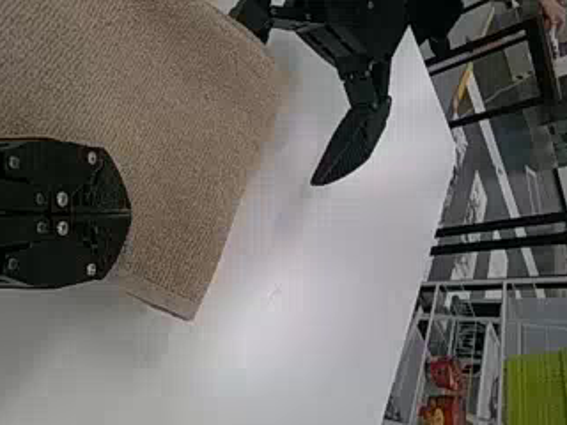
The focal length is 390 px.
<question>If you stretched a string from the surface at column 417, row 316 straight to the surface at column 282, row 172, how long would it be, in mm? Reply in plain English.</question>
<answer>The surface at column 417, row 316 and the surface at column 282, row 172 are 1935 mm apart.</answer>
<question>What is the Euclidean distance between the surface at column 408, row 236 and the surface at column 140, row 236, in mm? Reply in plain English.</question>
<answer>The distance from the surface at column 408, row 236 to the surface at column 140, row 236 is 428 mm.</answer>
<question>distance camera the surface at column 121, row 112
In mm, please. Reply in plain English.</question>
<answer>The surface at column 121, row 112 sits 197 mm from the camera.</answer>
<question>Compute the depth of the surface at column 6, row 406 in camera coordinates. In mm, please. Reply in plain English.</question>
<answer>Measured from the camera, the surface at column 6, row 406 is 167 mm away.</answer>
